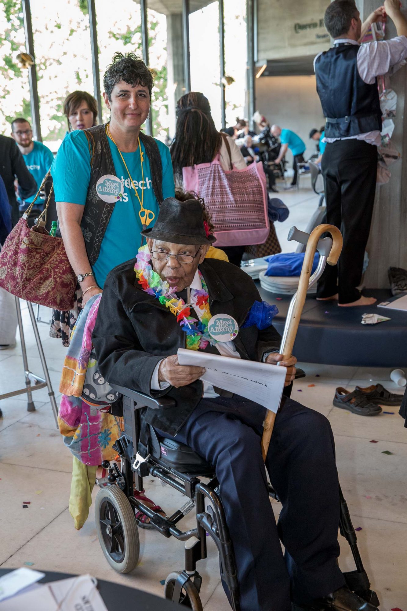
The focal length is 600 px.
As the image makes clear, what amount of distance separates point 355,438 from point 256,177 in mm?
1771

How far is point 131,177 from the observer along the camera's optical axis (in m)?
2.31

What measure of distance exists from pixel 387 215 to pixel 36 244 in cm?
273

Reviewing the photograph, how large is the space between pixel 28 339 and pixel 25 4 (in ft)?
17.7

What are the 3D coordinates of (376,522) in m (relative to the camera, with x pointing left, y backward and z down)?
(-0.66, -2.30, 0.83)

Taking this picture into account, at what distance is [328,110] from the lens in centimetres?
365

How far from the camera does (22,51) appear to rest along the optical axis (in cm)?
800

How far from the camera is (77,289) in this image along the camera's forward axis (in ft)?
7.85

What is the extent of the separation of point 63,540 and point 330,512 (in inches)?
44.1

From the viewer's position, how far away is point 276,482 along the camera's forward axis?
5.92 feet

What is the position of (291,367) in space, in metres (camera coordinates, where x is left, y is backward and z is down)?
(-0.26, -1.78, 0.18)

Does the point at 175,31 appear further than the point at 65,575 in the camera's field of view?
Yes

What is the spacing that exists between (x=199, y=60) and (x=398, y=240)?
34.7ft

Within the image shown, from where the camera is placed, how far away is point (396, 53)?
3404 mm

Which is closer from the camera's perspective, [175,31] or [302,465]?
[302,465]

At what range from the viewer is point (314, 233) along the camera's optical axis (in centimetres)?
167

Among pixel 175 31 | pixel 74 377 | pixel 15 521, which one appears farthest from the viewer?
pixel 175 31

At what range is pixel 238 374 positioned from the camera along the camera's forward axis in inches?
62.9

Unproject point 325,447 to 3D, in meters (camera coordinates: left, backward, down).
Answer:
(-0.35, -1.71, 0.40)

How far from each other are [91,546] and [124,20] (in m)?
9.89

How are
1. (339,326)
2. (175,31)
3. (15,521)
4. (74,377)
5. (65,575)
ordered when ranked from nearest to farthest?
1. (65,575)
2. (74,377)
3. (15,521)
4. (339,326)
5. (175,31)

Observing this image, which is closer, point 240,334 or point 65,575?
point 65,575

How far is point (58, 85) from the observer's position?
8648 mm
